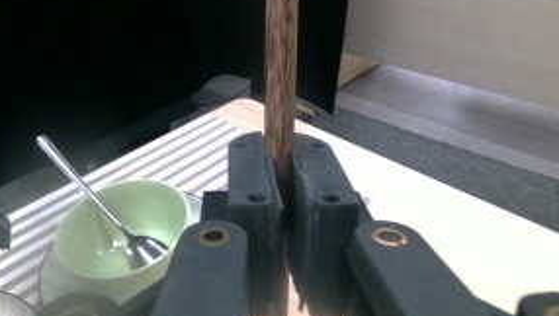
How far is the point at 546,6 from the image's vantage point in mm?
1285

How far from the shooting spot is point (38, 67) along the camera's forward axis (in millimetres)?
1208

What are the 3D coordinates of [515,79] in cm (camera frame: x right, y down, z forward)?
(75.8, -25.8, 144.1)

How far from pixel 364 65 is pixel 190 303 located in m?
2.201

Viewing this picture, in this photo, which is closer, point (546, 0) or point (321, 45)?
point (546, 0)

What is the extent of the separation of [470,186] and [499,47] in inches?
18.18

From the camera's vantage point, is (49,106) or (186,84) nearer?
(49,106)

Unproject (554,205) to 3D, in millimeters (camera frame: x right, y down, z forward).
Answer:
(846, 147, 1406)

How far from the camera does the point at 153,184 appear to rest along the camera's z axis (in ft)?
1.367

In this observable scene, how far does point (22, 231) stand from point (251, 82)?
1.458 metres

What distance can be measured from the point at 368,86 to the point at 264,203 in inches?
81.67

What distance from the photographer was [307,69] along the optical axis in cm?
159.3

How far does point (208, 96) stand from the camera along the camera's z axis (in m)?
1.829

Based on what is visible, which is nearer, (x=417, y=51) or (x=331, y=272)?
(x=331, y=272)

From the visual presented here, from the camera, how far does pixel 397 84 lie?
207.7 cm

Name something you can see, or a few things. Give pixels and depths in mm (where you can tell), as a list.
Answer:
- chopstick [280, 26]
- spoon [88, 196]: 400 mm

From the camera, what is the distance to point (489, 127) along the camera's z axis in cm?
175.0

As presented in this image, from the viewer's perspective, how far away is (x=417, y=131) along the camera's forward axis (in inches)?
70.29
